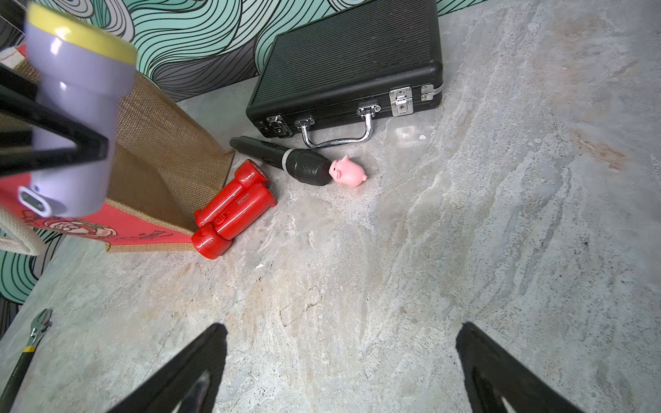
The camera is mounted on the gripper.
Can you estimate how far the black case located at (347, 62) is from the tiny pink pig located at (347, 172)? 6.5 inches.
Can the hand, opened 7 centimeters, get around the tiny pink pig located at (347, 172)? Yes.
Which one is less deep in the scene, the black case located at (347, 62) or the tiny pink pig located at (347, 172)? The tiny pink pig.
